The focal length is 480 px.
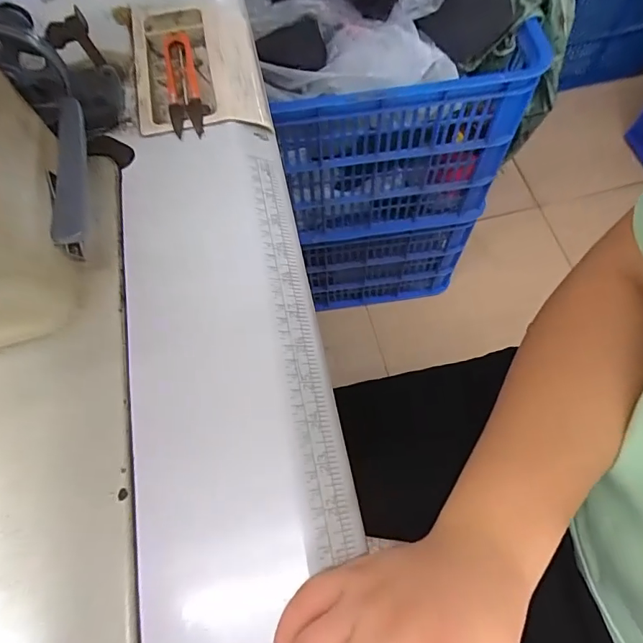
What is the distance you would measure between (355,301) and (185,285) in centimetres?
76.2

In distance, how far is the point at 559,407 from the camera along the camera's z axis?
0.274m

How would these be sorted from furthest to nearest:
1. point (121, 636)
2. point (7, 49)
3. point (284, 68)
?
1. point (284, 68)
2. point (7, 49)
3. point (121, 636)

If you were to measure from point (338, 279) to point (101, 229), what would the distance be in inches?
25.86

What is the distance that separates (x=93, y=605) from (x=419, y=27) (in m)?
0.649

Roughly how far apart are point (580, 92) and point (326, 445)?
1368 mm

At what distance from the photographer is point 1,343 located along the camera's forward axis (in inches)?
12.05

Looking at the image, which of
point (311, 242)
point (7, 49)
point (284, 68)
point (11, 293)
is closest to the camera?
point (11, 293)

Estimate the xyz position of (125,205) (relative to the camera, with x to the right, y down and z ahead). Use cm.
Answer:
(-14.6, -8.7, 35.4)

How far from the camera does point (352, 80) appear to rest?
55.4cm

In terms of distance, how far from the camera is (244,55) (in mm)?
417

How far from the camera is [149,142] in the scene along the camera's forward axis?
37.1 centimetres

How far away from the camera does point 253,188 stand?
14.24 inches

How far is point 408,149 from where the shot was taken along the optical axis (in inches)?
26.34

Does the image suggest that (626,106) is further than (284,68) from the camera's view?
Yes

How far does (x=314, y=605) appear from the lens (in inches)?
9.23

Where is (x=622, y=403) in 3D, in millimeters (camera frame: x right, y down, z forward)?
(167, 46, 264)

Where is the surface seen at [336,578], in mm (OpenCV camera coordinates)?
(8, 132, 245)

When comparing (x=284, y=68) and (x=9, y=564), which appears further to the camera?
(x=284, y=68)

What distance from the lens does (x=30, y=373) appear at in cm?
30.5

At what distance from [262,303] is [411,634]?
0.666 feet

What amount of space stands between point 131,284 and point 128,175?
93 millimetres

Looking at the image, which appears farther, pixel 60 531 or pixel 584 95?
pixel 584 95
